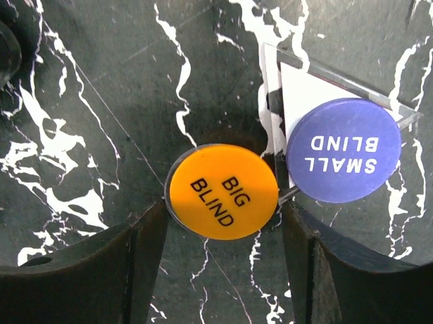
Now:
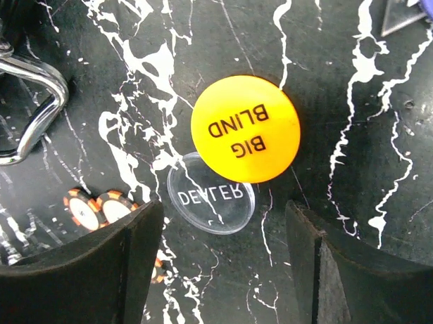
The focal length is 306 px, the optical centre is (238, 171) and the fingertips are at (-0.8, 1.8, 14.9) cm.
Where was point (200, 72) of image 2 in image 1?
[129, 209]
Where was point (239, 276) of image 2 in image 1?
out of view
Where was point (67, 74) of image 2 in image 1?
out of view
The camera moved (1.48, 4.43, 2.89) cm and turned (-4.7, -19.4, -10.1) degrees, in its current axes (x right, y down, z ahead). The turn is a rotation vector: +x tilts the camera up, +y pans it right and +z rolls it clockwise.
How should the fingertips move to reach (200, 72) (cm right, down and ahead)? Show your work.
Same point in image 1: (129, 209)
Lens distortion: small
Without the rotation = (129, 209) rotated by (4.7, 19.4, 10.1) degrees = (234, 173)
Shift in y = 173 - 72 = 101 px
Pixels from centre = 173 - 171 = 2 px
Depth = (focal length * move down - pixels from centre * move ahead) / shift = (306 * 4.43 - 2 * 2.89) / 101 = (1355.58 - 5.78) / 101 = 1349.8 / 101 = 13.4 cm
Right of the camera = (x - centre x) * depth / focal length = (200 - 238) * 13.4 / 306 = -1.7 cm
Down from the camera = (y - centre y) * depth / focal length = (72 - 171) * 13.4 / 306 = -4.3 cm
Offset = (right, down, depth) - fingertips = (-1.7, -4.3, 13.4) - (-0.8, 1.8, 14.9) = (-0.9, -6.1, -1.5) cm
Between the fingers? no
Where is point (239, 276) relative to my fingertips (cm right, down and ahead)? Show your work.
Same point in image 1: out of view, so can't triangulate
Depth by eye ~ 19.5 cm
Right of the camera = (x - centre x) * depth / focal length = (239 - 238) * 19.5 / 306 = 0.1 cm
Down from the camera = (y - centre y) * depth / focal length = (276 - 171) * 19.5 / 306 = 6.7 cm
Offset = (right, down, depth) - fingertips = (0.1, 6.7, 19.5) - (-0.8, 1.8, 14.9) = (0.9, 4.9, 4.6) cm
Between the fingers? no
